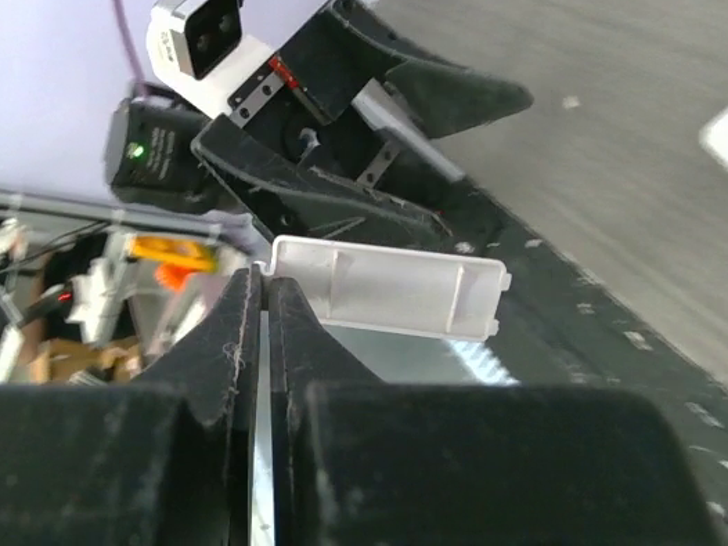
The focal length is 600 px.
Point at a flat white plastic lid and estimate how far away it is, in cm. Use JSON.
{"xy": [386, 286], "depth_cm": 14.4}
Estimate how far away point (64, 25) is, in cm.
68.7
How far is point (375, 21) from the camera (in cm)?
33.6
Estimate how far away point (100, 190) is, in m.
0.820
